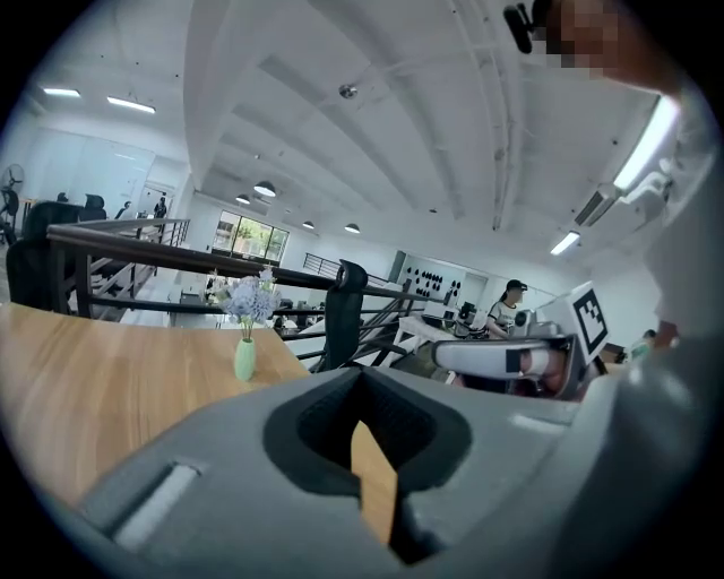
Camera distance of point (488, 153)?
That's 2.0 m.
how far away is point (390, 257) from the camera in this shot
6.1 m.
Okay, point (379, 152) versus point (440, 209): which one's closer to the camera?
Point (379, 152) is closest.
